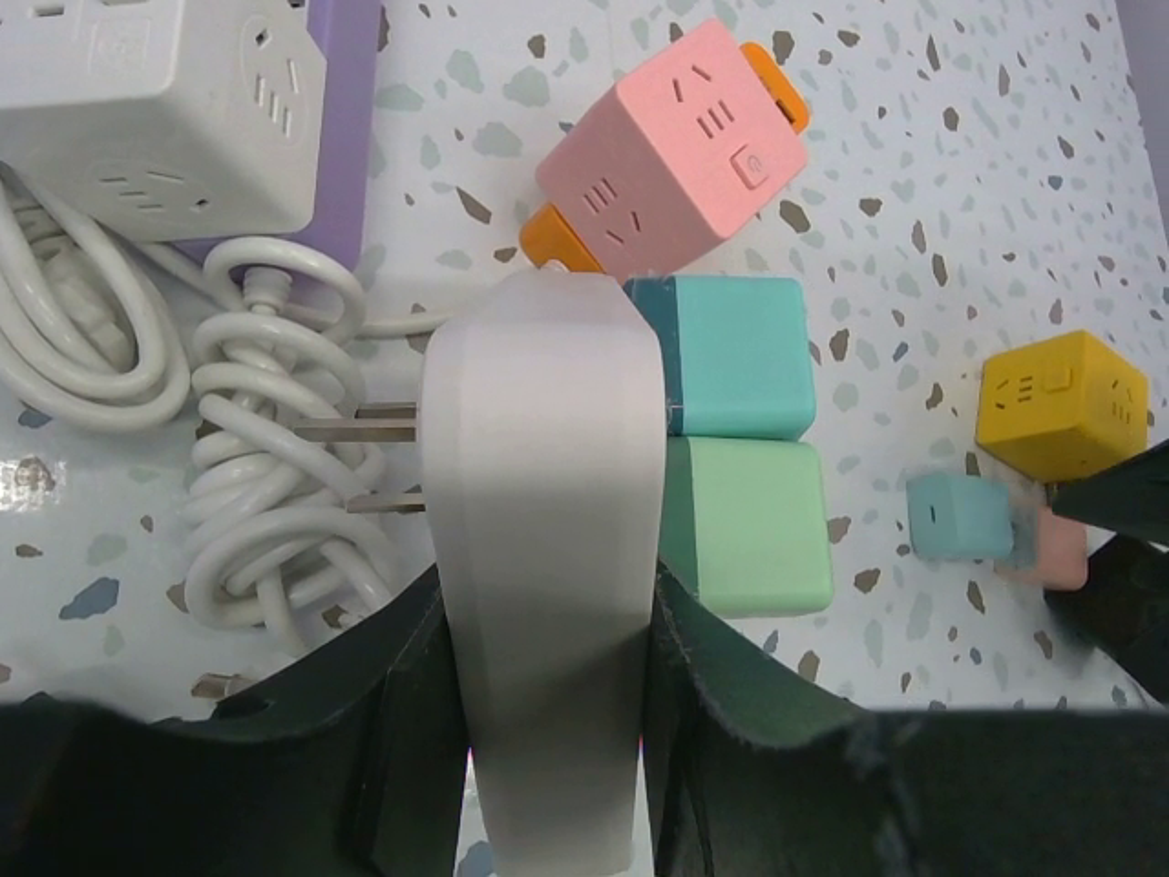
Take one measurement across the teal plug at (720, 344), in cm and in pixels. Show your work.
Actual size ≈ 4.0 cm
Endpoints: (720, 276), (720, 437)
Apparent size = 437 - 276 = 161 px
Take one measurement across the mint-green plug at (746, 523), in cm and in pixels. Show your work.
Actual size ≈ 3.9 cm
Endpoints: (746, 441), (746, 616)
Apparent size = 616 - 441 = 175 px
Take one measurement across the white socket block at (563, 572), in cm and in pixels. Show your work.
Actual size ≈ 2.9 cm
Endpoints: (439, 572), (654, 572)
Apparent size = 654 - 439 = 215 px
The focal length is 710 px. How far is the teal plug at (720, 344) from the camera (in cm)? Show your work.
Depth = focal length × actual size / apparent size = 710 × 4.0 / 161 = 17.6 cm
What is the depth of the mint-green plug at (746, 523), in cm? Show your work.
Depth = focal length × actual size / apparent size = 710 × 3.9 / 175 = 15.8 cm
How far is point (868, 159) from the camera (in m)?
0.407
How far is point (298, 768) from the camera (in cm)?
5.2
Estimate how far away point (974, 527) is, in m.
0.351
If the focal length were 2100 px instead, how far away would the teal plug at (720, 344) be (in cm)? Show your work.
Depth = focal length × actual size / apparent size = 2100 × 4.0 / 161 = 52.2 cm
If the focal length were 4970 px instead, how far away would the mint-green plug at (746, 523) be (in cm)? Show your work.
Depth = focal length × actual size / apparent size = 4970 × 3.9 / 175 = 110.8 cm
